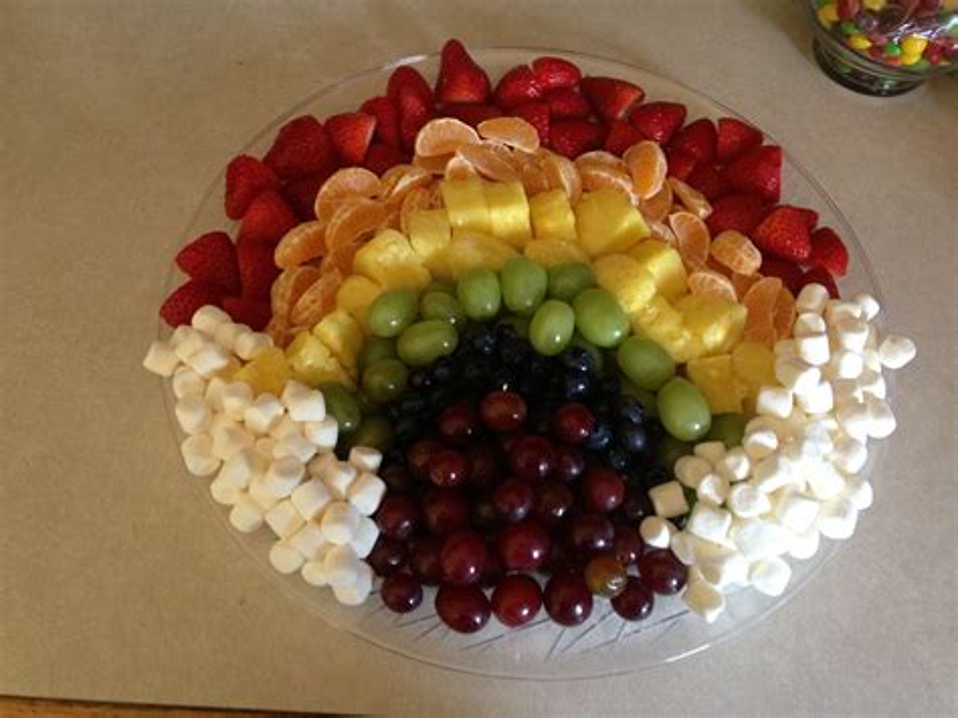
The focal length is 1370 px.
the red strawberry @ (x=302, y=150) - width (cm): 2.8
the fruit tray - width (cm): 30.8
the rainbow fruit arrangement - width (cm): 31.1
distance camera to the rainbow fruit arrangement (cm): 58.1
